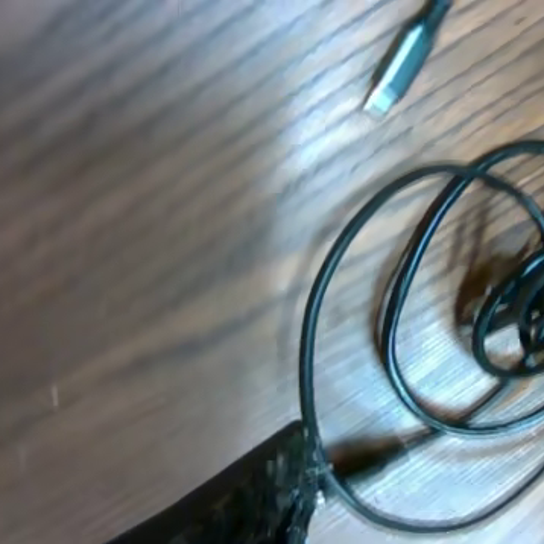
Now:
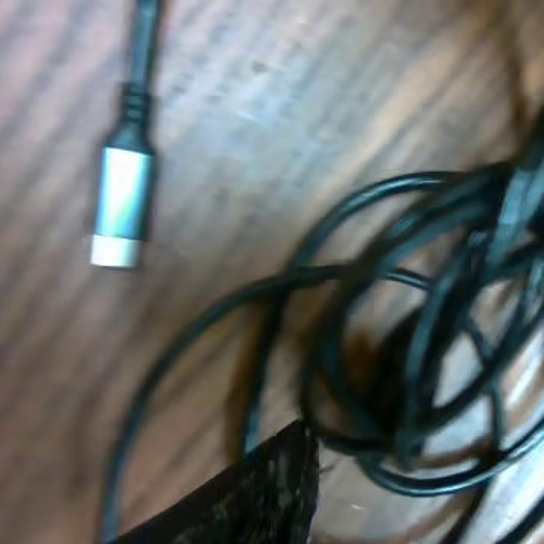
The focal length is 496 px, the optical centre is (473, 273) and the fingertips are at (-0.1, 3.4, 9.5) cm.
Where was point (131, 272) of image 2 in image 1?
[378, 120]
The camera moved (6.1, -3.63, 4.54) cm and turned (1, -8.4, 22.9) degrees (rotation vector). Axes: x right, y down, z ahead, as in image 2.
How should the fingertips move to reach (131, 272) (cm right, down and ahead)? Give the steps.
In image 1: (378, 120)
Lens distortion: small
Corrected for the turn = (378, 120) rotated by (-1, 8.4, -22.9) degrees = (402, 166)
Shift in x = 402 − 131 = 271 px
Pixels from centre = 402 − 473 = -71 px
Depth = (focal length × move right − pixels from centre × move ahead) ÷ shift = (496 × 6.1 − (-71) × 4.54) ÷ 271 = (3025.6 − (-322.34)) ÷ 271 = 3347.94 ÷ 271 = 12.4 cm
Right of the camera ≈ -8.7 cm
Down from the camera ≈ 0.0 cm
Offset = (right, down, depth) − fingertips = (-8.7, 0.0, 12.4) − (-0.1, 3.4, 9.5) = (-8.6, -3.4, 2.9) cm
Between the fingers? no
